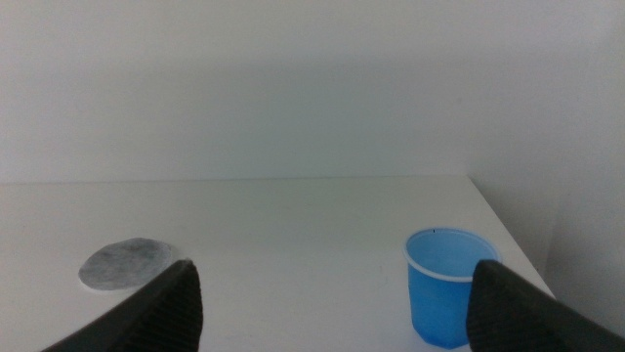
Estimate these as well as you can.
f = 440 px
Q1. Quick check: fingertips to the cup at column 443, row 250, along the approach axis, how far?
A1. 9 in.

